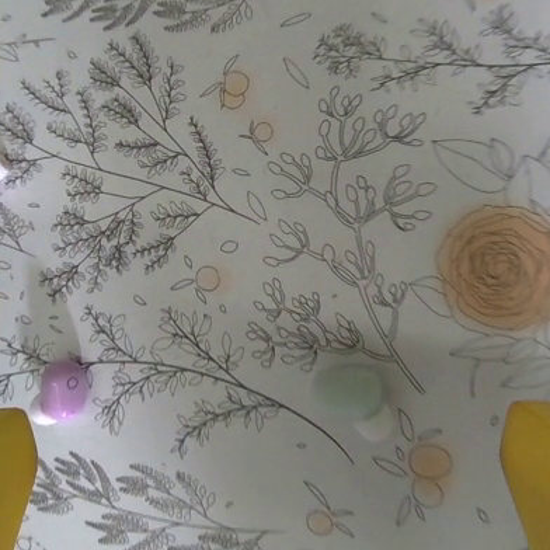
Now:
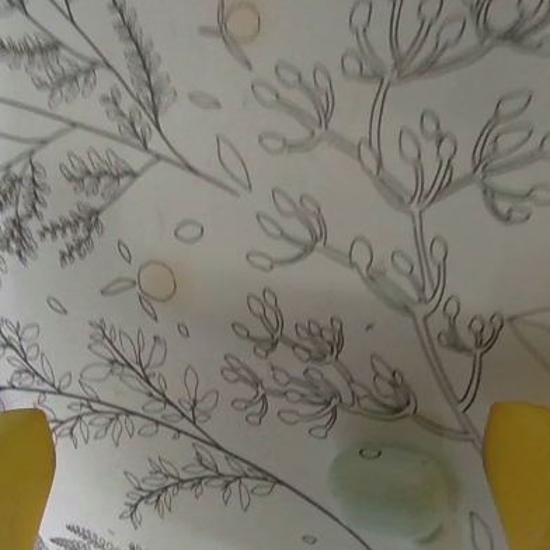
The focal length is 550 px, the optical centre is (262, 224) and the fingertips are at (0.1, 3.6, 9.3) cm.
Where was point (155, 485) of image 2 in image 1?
[198, 421]
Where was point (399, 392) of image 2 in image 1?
[352, 334]
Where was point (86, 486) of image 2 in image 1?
[147, 430]
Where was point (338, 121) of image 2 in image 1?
[314, 181]
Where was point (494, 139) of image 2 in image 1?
[394, 188]
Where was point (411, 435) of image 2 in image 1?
[361, 360]
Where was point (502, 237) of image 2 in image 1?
[402, 239]
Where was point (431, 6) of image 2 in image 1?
[359, 124]
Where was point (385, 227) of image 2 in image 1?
[340, 238]
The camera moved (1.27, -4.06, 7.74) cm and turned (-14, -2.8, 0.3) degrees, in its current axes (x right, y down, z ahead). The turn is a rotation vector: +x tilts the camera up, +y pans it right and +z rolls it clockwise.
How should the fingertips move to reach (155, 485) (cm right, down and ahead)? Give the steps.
Same point in image 1: (198, 421)
Lens distortion: small
Without the rotation = (198, 421) rotated by (14, 2.8, -0.3) degrees = (229, 279)
Shift in y = 279 − 485 = -206 px
Pixels from centre = 279 − 224 = 55 px
Depth = (focal length × move down − pixels from centre × move ahead) ÷ shift = (550 × (-4.06) − 55 × 7.74) ÷ (-206) = (-2233 − 425.7) ÷ (-206) = -2658.7 ÷ (-206) = 12.9 cm
Right of the camera = (x − centre x) × depth ÷ focal length = (155 − 262) × 12.9 ÷ 550 = -2.5 cm
Down from the camera = (y − centre y) × depth ÷ focal length = (485 − 224) × 12.9 ÷ 550 = 6.1 cm
Offset = (right, down, depth) − fingertips = (-2.5, 6.1, 12.9) − (0.1, 3.6, 9.3) = (-2.6, 2.5, 3.6) cm
Between the fingers? no
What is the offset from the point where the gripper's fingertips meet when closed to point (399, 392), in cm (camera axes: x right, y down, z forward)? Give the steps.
Same point in image 1: (352, 334)
Lens distortion: small
Without the rotation = (352, 334) rotated by (14, 2.8, -0.3) degrees = (378, 198)
Shift in y = 198 − 392 = -194 px
Pixels from centre = 198 − 224 = -26 px
Depth = (focal length × move down − pixels from centre × move ahead) ÷ shift = (550 × (-4.06) − (-26) × 7.74) ÷ (-194) = (-2233 − (-201.24)) ÷ (-194) = -2031.76 ÷ (-194) = 10.5 cm
Right of the camera = (x − centre x) × depth ÷ focal length = (399 − 262) × 10.5 ÷ 550 = 2.6 cm
Down from the camera = (y − centre y) × depth ÷ focal length = (392 − 224) × 10.5 ÷ 550 = 3.2 cm
Offset = (right, down, depth) − fingertips = (2.6, 3.2, 10.5) − (0.1, 3.6, 9.3) = (2.5, -0.4, 1.2) cm
Between the fingers? maybe
